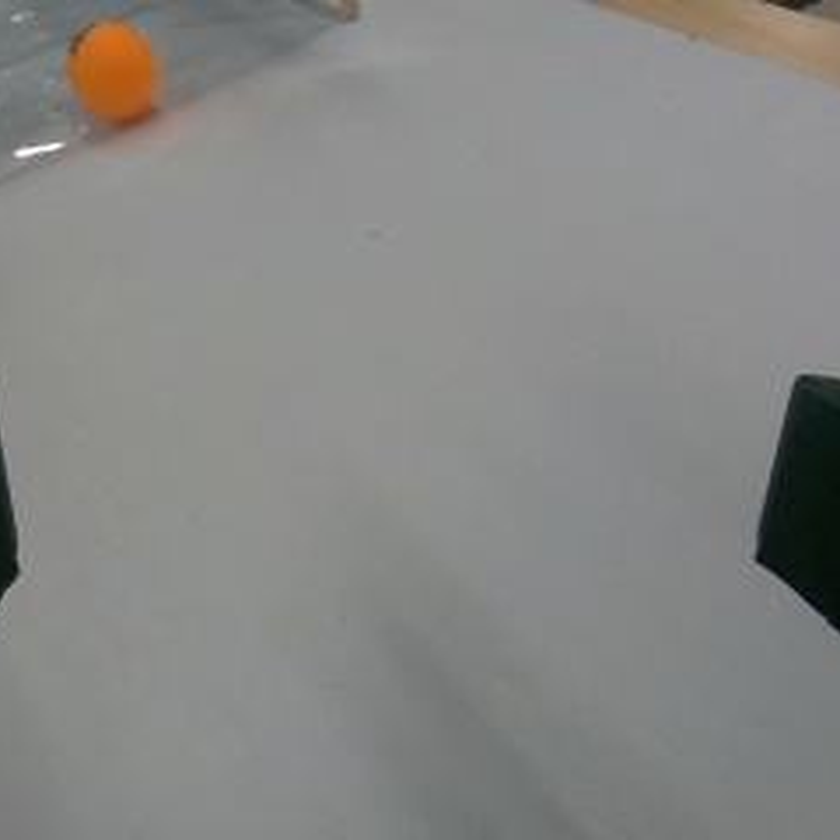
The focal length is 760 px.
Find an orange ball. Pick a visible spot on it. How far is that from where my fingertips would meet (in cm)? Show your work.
Where the fingertips would meet: pixel (391, 464), depth ≈ 11.2 cm
Orange ball: pixel (113, 61), depth ≈ 33.3 cm
Forward = object depth - fingertip depth = 33.3 - 11.2 = 22.1 cm
Right of the fingertips ≈ -10.4 cm
Down from the fingertips ≈ -16.4 cm
Straight-line distance = sqrt(forward^2 + right^2 + down^2) = sqrt(22.1^2 + (-10.4)^2 + (-16.4)^2) = 29.4 cm
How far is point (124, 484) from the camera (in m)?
0.221
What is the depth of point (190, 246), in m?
0.291
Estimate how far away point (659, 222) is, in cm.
27.4
